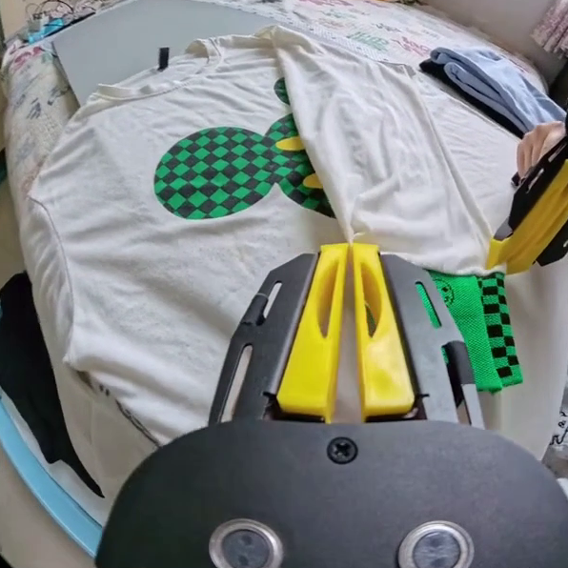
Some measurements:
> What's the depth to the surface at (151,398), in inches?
10.4 in
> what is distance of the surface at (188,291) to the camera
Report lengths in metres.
0.302 m
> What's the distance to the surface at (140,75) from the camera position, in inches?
17.9 in
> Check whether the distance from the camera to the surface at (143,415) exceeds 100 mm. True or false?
True
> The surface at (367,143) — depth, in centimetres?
36.4 cm
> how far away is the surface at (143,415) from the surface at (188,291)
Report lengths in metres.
0.146 m
